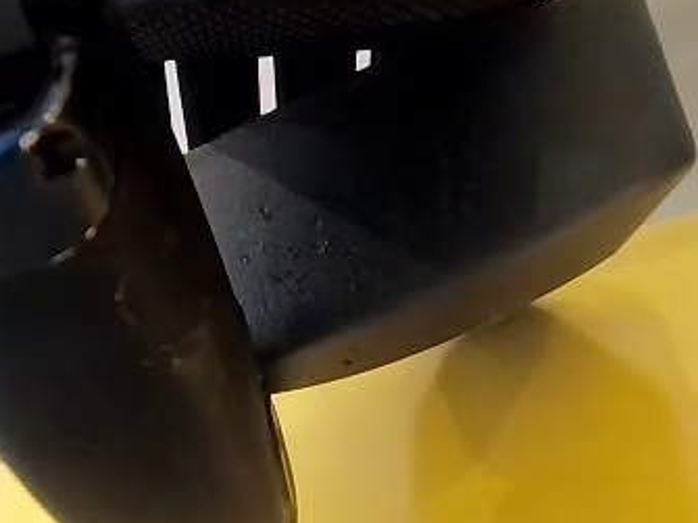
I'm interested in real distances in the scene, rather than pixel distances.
distance the spot at pixel column 96, row 386 and the spot at pixel column 173, row 507
Tell me briefly. Answer: 0.020 m
Do you think the spot at pixel column 96, row 386 or the spot at pixel column 411, row 188 is closer to the camera? Tell me briefly. Answer: The spot at pixel column 96, row 386 is in front.
Please give distance of the spot at pixel column 13, row 374 from the spot at pixel column 411, row 188. Tell me briefly. Answer: 0.052 m or so.
Taking depth into account, what's the distance between the spot at pixel column 240, row 226 and the spot at pixel column 388, row 219? Tell me briefly. Answer: Approximately 0.027 m.
How far away does the spot at pixel column 555, row 190 sit from the point where this was shot? Tell me briefly. Answer: Close to 0.082 m.
